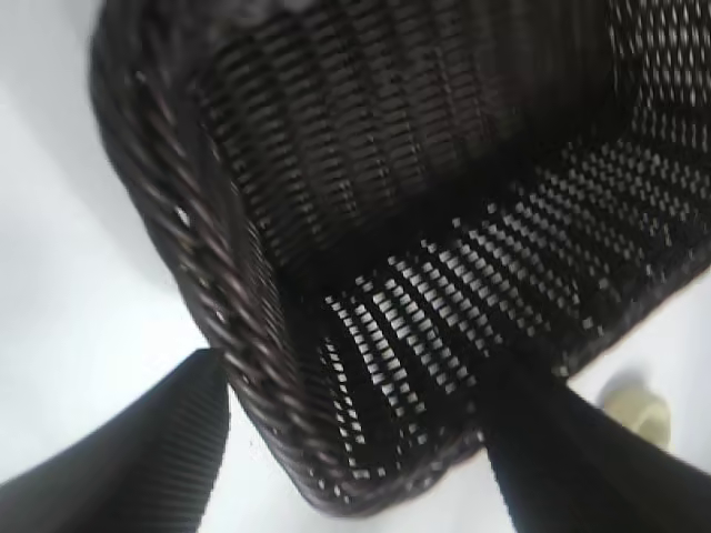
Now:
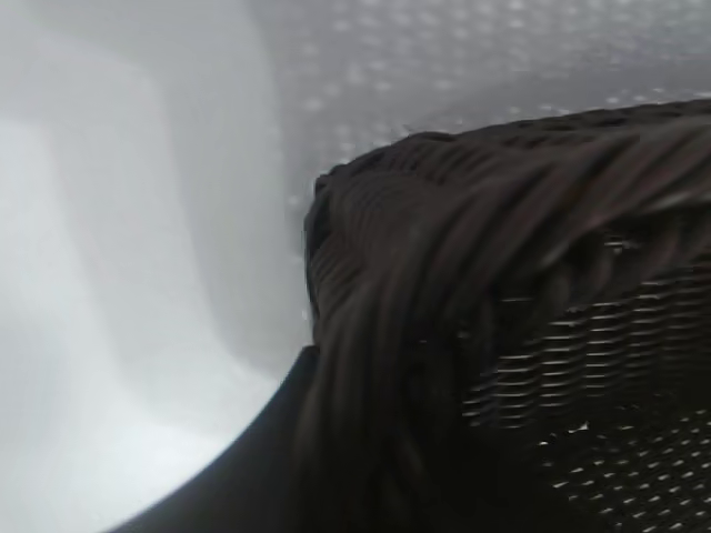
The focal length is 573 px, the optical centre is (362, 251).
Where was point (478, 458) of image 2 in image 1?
on the gripper
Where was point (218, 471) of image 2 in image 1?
on the gripper
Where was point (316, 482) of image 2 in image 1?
on the gripper
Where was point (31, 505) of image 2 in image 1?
[25, 404]
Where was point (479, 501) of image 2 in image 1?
on the gripper
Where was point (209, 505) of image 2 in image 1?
on the gripper
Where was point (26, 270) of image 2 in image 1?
[16, 187]
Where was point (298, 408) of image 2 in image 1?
on the gripper
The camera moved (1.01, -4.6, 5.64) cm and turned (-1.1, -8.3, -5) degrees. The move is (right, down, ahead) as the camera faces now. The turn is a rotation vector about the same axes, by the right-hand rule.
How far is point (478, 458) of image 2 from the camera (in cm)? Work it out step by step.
Match in image 1: it moves with the camera, so can't triangulate
Estimated depth ≈ 7.8 cm
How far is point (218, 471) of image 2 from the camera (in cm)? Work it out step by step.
Match in image 1: it moves with the camera, so can't triangulate
Estimated depth ≈ 7.2 cm
